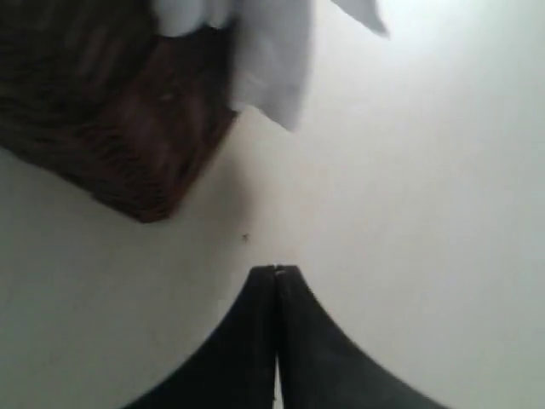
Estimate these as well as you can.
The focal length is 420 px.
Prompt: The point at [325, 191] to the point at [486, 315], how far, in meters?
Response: 0.185

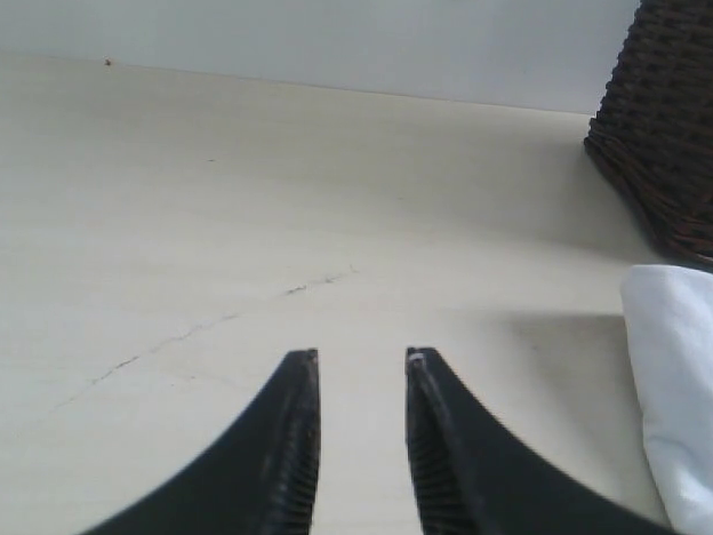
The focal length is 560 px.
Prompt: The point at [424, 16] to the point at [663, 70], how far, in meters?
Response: 0.246

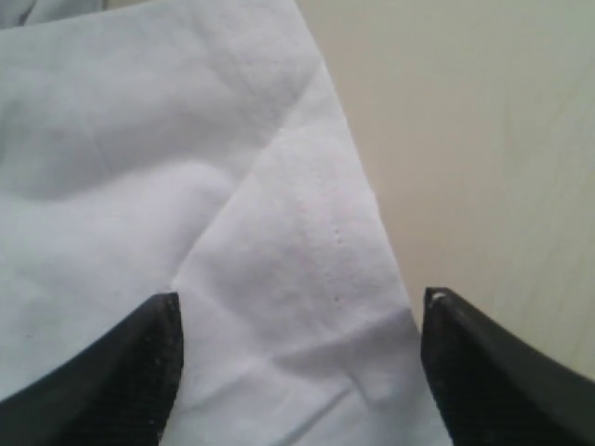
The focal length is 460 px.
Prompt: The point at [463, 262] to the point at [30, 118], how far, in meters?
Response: 0.130

